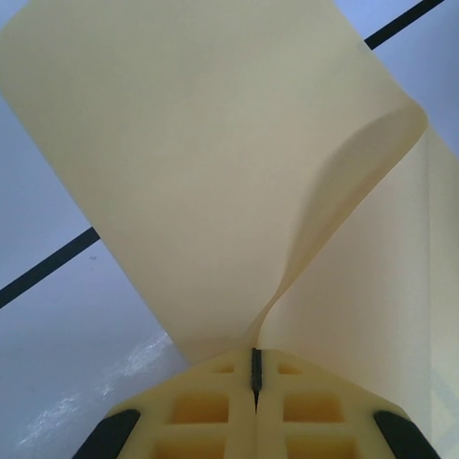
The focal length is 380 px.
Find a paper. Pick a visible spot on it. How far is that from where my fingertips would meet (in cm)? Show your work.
Where the fingertips would meet: at (257, 369), depth ≈ 9.4 cm
Paper: at (227, 138), depth ≈ 10.6 cm
Forward = object depth - fingertip depth = 10.6 - 9.4 = 1.2 cm
Right of the fingertips ≈ -0.8 cm
Down from the fingertips ≈ -6.0 cm
Total distance = √(forward² + right² + down²) = √(1.2² + (-0.8)² + (-6.0)²) = 6.2 cm
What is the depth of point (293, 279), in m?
0.101
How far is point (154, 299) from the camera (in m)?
0.098
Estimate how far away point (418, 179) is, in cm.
10.9
